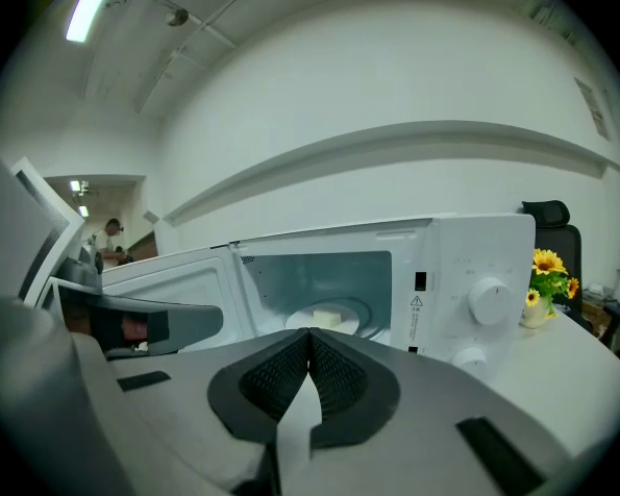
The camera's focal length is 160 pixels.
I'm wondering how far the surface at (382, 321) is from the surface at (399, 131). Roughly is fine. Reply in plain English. Straight-line distance, the surface at (399, 131) to the surface at (382, 321): 92 cm.
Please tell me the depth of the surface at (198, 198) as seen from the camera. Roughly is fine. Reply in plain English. The surface at (198, 198) appears at a camera distance of 133 cm.
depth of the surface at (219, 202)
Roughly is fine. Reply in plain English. The depth of the surface at (219, 202) is 132 cm.
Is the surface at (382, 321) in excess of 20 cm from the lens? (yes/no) Yes.
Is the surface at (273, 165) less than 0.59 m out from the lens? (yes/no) No.
